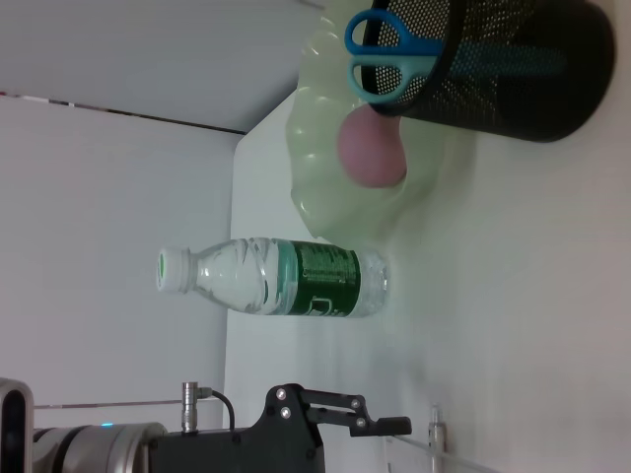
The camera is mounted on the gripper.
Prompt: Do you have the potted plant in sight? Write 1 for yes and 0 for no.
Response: 0

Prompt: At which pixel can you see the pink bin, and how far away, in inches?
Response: I can't see the pink bin here.

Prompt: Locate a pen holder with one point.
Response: x=513, y=74

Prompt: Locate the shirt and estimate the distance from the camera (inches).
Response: This photo doesn't show any shirt.

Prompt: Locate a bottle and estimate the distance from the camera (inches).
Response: x=275, y=282, 17.3 inches

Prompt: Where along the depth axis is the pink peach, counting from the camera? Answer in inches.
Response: Its depth is about 17.4 inches.

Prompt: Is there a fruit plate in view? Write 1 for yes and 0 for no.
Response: 1

